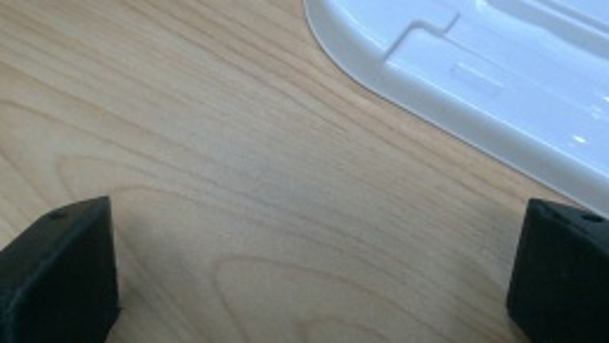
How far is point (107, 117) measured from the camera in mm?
122

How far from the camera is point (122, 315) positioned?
0.318ft

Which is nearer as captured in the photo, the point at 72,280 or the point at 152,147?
the point at 72,280

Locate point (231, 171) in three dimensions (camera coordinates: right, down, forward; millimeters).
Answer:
(-17, 0, 116)

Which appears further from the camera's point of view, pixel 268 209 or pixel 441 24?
pixel 441 24

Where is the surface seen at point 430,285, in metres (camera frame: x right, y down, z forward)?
(0.025, 0.023, 0.105)

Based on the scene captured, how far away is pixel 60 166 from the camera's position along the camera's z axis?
11.3 cm

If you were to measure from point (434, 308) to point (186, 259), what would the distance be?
51mm

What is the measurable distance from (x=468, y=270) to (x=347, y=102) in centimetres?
4.8

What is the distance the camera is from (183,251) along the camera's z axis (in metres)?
0.10

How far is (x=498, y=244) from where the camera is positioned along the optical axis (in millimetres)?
110

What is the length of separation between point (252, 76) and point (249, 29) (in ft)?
0.05

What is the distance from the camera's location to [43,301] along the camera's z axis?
62 mm

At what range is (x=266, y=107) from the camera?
12.6cm

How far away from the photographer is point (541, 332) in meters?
0.09

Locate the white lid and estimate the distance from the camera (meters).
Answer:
[565,74], 0.128 meters

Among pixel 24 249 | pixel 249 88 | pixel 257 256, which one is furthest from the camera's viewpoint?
pixel 249 88

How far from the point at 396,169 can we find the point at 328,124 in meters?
0.02
